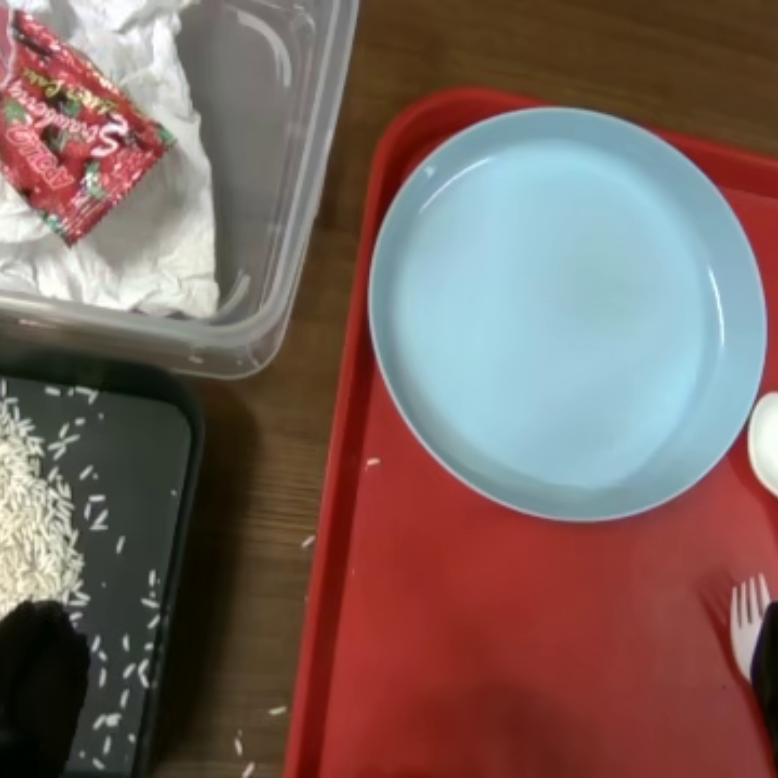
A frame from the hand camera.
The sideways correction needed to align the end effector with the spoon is 16.8 centimetres to the right.
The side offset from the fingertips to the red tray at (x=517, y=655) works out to 4.2 centimetres to the right.
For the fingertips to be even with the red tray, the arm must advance 15.2 centimetres.
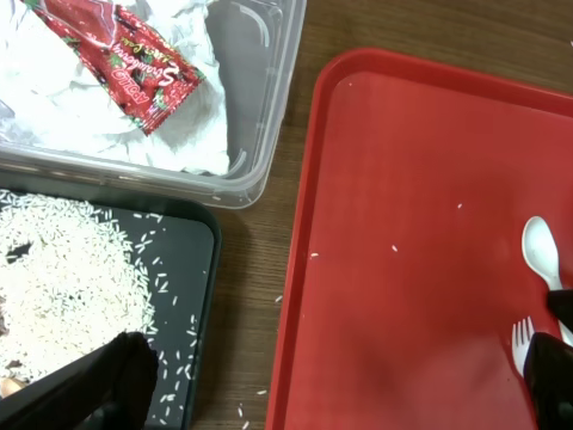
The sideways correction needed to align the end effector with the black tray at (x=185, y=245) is 11.4 centimetres to the left.
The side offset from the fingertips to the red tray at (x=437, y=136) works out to 8.3 centimetres to the right.
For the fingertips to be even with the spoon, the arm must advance 21.5 centimetres.
